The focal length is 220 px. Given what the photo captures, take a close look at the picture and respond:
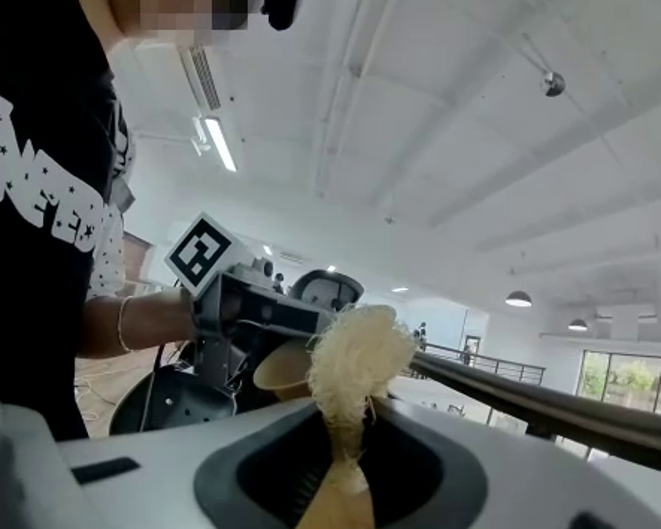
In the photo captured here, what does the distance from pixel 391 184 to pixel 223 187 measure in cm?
355.7

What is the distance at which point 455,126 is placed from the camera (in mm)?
2404

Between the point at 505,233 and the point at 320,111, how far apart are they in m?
4.37

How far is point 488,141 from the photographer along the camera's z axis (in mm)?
2532

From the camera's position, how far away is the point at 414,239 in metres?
4.86

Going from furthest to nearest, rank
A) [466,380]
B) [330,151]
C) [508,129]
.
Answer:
1. [330,151]
2. [508,129]
3. [466,380]

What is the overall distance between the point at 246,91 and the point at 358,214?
10.134 ft

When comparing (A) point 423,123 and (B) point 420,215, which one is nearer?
(A) point 423,123

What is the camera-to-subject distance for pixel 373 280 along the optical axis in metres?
5.17

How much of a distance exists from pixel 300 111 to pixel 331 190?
196.8 centimetres

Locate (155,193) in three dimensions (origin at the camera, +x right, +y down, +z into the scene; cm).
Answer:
(-355.9, -150.2, 396.6)

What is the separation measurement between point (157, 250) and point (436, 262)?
625.2 centimetres

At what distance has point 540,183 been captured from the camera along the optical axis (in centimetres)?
263.3

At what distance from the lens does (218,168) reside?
4546 mm

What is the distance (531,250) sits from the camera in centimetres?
388.8

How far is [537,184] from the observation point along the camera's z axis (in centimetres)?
268.5

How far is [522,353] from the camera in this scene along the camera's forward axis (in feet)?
15.81

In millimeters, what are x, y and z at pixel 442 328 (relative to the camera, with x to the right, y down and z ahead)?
(2946, 1644, 5360)

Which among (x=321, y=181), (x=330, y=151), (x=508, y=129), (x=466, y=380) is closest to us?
(x=466, y=380)

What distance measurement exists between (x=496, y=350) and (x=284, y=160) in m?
6.77

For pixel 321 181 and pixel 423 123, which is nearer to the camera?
pixel 423 123

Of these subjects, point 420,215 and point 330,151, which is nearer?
point 330,151

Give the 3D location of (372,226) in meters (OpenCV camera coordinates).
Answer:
(0.903, -0.838, 4.846)
